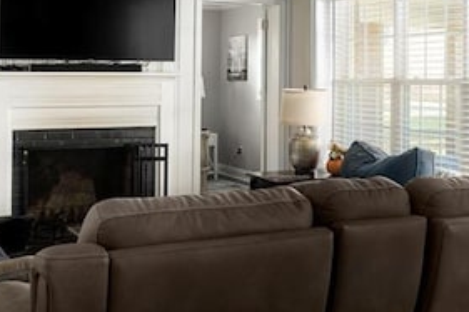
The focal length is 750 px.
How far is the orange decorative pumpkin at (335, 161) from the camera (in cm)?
601.4
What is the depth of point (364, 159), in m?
5.424
